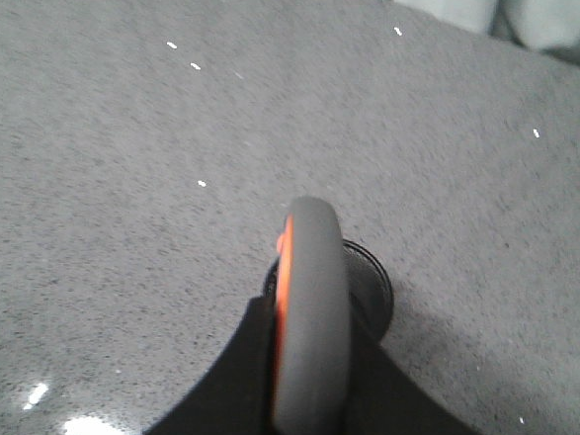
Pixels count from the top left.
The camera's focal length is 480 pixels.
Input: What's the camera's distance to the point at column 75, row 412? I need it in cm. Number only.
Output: 38.1
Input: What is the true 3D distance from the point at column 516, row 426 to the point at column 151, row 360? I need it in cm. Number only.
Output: 28.6
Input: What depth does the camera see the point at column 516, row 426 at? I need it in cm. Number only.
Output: 37.1
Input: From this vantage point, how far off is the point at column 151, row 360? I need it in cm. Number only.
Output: 39.8
